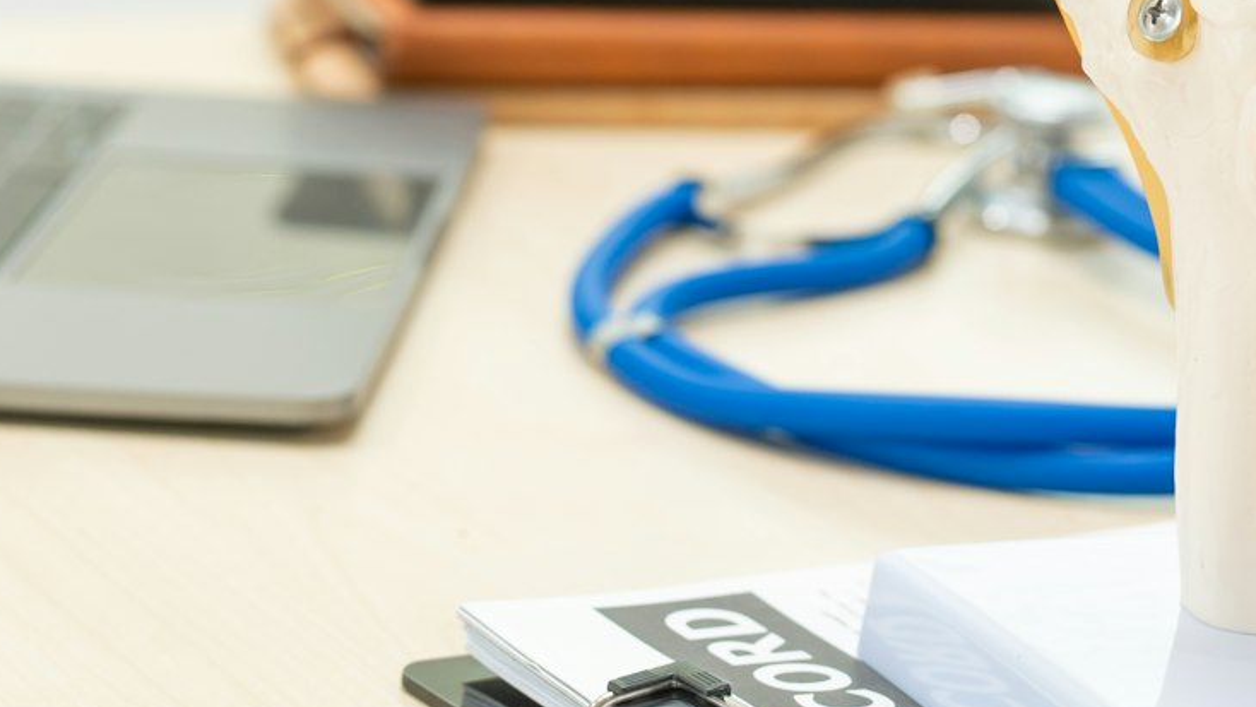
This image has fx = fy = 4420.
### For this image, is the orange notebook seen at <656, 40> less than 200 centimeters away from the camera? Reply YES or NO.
YES

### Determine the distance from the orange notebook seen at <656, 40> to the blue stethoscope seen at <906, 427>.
The distance is about 28.2 centimeters.

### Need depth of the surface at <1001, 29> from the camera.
Depth: 117.8 centimeters.

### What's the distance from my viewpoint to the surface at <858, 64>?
Its depth is about 116.8 centimeters.

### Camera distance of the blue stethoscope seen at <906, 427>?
I'd say 87.9 centimeters.

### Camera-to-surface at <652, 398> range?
91.7 centimeters.

